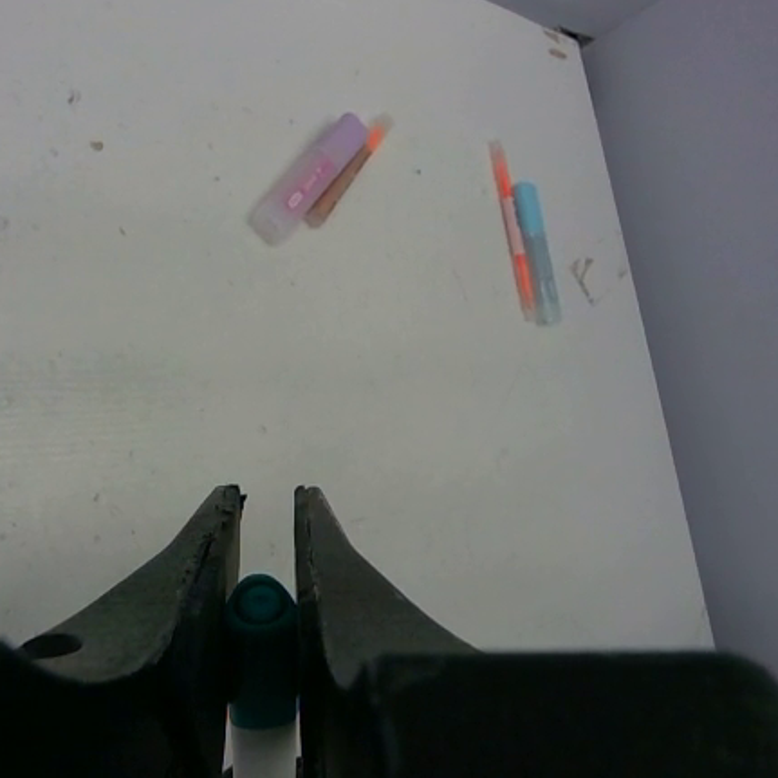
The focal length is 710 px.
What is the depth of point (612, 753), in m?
0.032
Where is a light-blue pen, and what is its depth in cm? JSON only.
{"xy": [527, 206], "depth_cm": 57.5}
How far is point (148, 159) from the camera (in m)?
0.383
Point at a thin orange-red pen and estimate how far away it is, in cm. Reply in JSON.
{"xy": [499, 163], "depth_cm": 58.3}
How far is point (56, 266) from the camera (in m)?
0.339
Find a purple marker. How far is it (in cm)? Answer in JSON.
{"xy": [275, 217], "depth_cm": 41.9}
